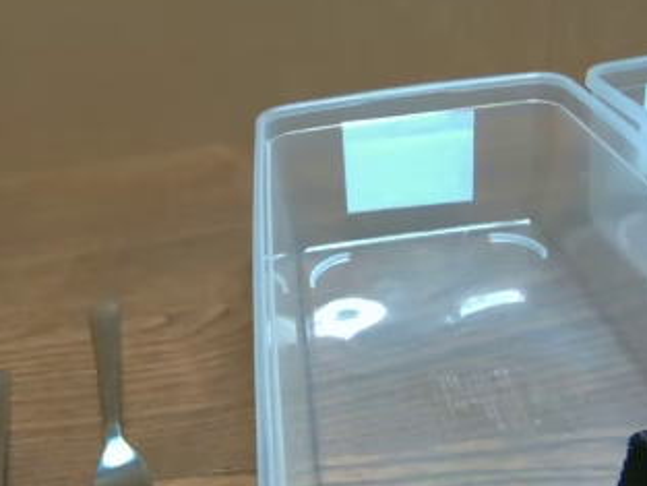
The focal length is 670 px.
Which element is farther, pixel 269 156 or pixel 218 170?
pixel 218 170

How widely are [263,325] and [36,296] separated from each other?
0.874 feet

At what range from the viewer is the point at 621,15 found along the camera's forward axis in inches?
22.86

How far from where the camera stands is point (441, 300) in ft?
1.275

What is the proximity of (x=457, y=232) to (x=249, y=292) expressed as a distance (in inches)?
5.59

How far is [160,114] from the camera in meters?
0.596

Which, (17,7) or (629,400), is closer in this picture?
(629,400)

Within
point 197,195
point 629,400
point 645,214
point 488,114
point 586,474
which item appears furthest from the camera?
point 197,195

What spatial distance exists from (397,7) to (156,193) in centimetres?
25.5

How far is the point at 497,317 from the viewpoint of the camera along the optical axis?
1.221 ft

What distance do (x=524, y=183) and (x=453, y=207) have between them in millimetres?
47

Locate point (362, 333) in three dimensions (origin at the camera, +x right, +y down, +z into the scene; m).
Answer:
(0.021, 0.049, 0.371)

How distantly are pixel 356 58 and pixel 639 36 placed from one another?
250mm

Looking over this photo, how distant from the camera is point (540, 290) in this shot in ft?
1.272

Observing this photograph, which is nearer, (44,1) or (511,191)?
(511,191)

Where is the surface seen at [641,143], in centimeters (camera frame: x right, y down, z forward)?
(15.2, -4.8, 32.4)

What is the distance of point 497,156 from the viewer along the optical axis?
16.57 inches

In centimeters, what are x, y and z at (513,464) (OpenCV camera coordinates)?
(8.0, 9.3, 29.1)

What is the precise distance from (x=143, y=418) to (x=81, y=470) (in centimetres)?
3.7

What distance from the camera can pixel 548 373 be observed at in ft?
1.093

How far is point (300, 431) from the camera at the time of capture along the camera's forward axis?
0.317m

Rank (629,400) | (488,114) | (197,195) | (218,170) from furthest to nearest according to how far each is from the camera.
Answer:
(218,170) > (197,195) > (488,114) > (629,400)

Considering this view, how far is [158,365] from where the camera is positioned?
0.365 meters
